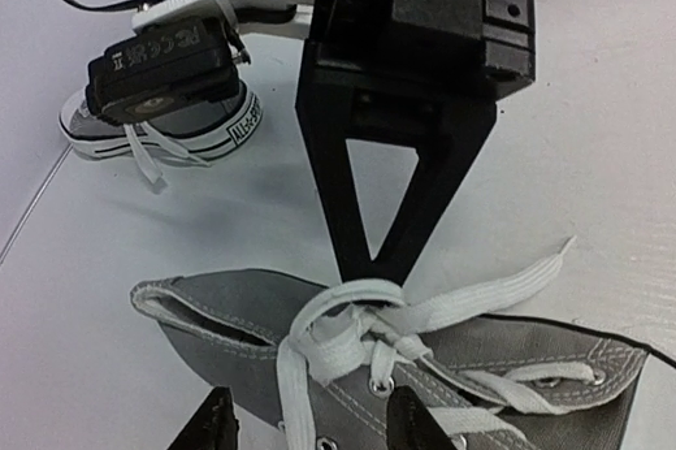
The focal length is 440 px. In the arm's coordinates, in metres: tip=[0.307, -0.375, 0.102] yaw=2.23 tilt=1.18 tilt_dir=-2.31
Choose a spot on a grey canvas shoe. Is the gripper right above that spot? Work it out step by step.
Grey canvas shoe: pixel (557, 410)
Where the gripper would land: (408, 438)
Error right in the image ~ 0.058 m
Error up in the image ~ -0.005 m (measured parallel to the ground, though from here the point appears above the landing spot)
Image right, in the arm's axes = (cos(yaw), sin(yaw)) = (cos(2.23), sin(2.23)) = (-0.612, 0.790)
Image up, in the arm's axes = (-sin(yaw), cos(yaw)) = (-0.790, -0.612)
Move = error right * image right + error up * image up = 0.058 * (-0.612, 0.790) + (-0.005) * (-0.790, -0.612) = (-0.032, 0.049) m
Goal = tip + move = (0.307, -0.375) + (-0.032, 0.049) = (0.275, -0.326) m
Distance to move = sqrt((-0.032)**2 + 0.049**2) = 0.059 m
Lined up (within 0.02 m)? 0.059 >= 0.02, so no
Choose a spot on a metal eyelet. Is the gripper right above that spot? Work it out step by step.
Metal eyelet: pixel (325, 446)
Where the gripper would land: (408, 438)
Error right in the image ~ -0.024 m
Error up in the image ~ -0.004 m
Image right, in the arm's axes = (cos(yaw), sin(yaw)) = (cos(2.23), sin(2.23)) = (-0.612, 0.790)
Image up, in the arm's axes = (-sin(yaw), cos(yaw)) = (-0.790, -0.612)
Move = error right * image right + error up * image up = -0.024 * (-0.612, 0.790) + (-0.004) * (-0.790, -0.612) = (0.018, -0.017) m
Goal = tip + move = (0.307, -0.375) + (0.018, -0.017) = (0.325, -0.392) m
Distance to move = sqrt(0.018**2 + (-0.017)**2) = 0.025 m
Lined up (within 0.02 m)? 0.025 >= 0.02, so no
